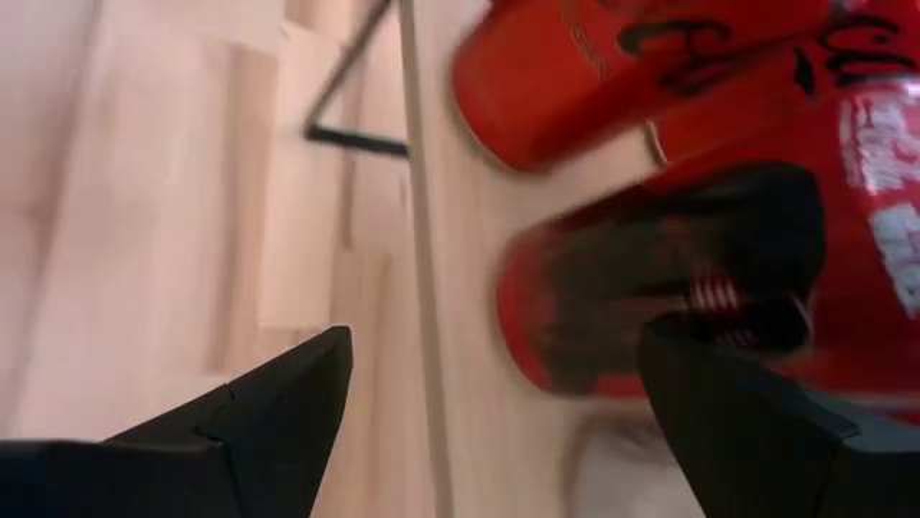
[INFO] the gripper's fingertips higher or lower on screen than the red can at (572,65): Lower.
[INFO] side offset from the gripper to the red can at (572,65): 2.3 centimetres to the right.
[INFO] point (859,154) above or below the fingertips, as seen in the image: Above.
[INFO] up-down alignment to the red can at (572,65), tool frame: 6.1 centimetres up.
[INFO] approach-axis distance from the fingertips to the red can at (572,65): 4.8 centimetres.
